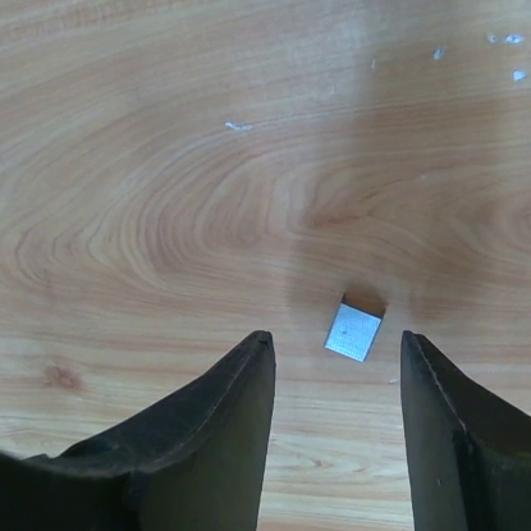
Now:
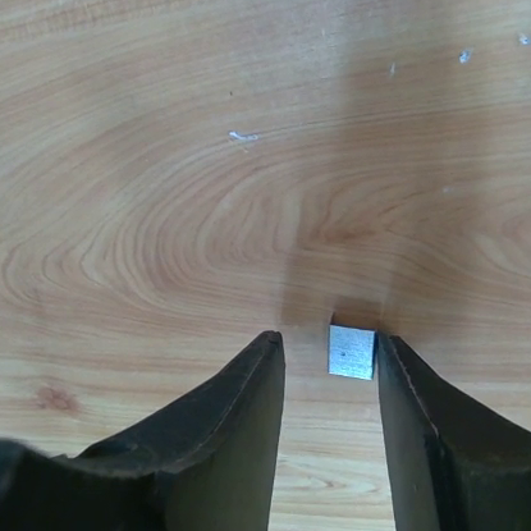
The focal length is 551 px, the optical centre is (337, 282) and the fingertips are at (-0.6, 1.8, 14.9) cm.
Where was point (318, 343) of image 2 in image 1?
[309, 324]
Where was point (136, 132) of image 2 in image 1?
[140, 122]
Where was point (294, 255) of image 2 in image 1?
[285, 238]
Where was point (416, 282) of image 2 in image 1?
[396, 265]
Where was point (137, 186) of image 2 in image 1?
[141, 172]
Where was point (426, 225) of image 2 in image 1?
[406, 211]
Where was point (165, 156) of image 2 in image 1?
[167, 145]
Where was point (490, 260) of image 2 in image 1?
[465, 244]
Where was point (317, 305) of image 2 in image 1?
[307, 287]
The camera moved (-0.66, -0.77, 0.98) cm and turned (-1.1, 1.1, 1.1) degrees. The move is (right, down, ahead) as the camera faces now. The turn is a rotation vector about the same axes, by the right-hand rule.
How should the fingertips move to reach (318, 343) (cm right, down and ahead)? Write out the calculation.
Match in image 1: (309, 324)
Lens distortion: small
Corrected for the turn = (309, 324) rotated by (1.1, -1.1, -1.1) degrees = (299, 314)
Shift in y = 314 − 343 = -29 px
Pixels from centre = 314 − 282 = 32 px
Depth = (focal length × move down − pixels from centre × move ahead) ÷ shift = (551 × (-0.77) − 32 × 0.98) ÷ (-29) = (-424.27 − 31.36) ÷ (-29) = -455.63 ÷ (-29) = 15.7 cm
Right of the camera = (x − centre x) × depth ÷ focal length = (318 − 337) × 15.7 ÷ 551 = -0.5 cm
Down from the camera = (y − centre y) × depth ÷ focal length = (343 − 282) × 15.7 ÷ 551 = 1.7 cm
From the fingertips = (right, down, depth) − fingertips = (-0.5, 1.7, 15.7) − (-0.6, 1.8, 14.9) = (0.1, -0.1, 0.8) cm
Between the fingers? maybe
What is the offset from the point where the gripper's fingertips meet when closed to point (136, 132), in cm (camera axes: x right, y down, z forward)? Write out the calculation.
Match in image 1: (140, 122)
Lens distortion: small
Corrected for the turn = (140, 122) rotated by (1.1, -1.1, -1.1) degrees = (124, 113)
Shift in y = 113 − 132 = -19 px
Pixels from centre = 113 − 282 = -169 px
Depth = (focal length × move down − pixels from centre × move ahead) ÷ shift = (551 × (-0.77) − (-169) × 0.98) ÷ (-19) = (-424.27 − (-165.62)) ÷ (-19) = -258.65 ÷ (-19) = 13.6 cm
Right of the camera = (x − centre x) × depth ÷ focal length = (136 − 337) × 13.6 ÷ 551 = -5.0 cm
Down from the camera = (y − centre y) × depth ÷ focal length = (132 − 282) × 13.6 ÷ 551 = -3.7 cm
From the fingertips = (right, down, depth) − fingertips = (-5.0, -3.7, 13.6) − (-0.6, 1.8, 14.9) = (-4.4, -5.5, -1.3) cm
Between the fingers? no
